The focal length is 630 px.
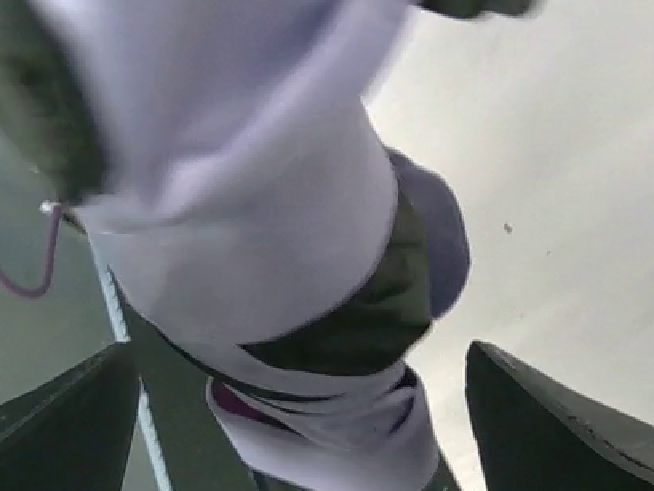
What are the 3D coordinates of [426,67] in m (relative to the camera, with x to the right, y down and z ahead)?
(0.056, -0.102, 0.367)

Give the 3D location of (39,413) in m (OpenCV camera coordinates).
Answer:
(-0.049, 0.028, 0.101)

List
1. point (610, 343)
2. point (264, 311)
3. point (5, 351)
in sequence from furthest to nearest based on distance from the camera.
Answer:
1. point (5, 351)
2. point (610, 343)
3. point (264, 311)

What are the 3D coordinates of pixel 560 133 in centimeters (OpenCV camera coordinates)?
(11.4, -5.5, 31.5)

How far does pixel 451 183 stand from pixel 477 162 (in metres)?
0.017

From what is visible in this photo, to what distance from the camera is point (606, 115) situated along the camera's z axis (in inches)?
12.03

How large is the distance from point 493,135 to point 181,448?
255mm

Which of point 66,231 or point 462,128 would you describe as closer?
point 462,128

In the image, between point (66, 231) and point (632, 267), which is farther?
point (66, 231)

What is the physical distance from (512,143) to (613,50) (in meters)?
0.063

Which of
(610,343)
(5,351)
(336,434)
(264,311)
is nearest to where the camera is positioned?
(264,311)

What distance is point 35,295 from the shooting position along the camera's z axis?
0.486 m

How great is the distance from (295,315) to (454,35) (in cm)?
30.5

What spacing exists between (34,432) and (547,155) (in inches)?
10.97

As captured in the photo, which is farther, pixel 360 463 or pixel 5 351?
pixel 5 351

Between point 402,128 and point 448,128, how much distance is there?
2.8 cm

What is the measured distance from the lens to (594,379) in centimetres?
27.5

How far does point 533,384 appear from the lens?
121 millimetres

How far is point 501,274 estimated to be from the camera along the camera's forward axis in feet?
1.017

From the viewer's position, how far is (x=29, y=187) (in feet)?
1.759

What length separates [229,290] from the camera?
91mm

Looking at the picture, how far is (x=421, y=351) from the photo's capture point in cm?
32.0

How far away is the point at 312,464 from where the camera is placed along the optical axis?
5.52 inches
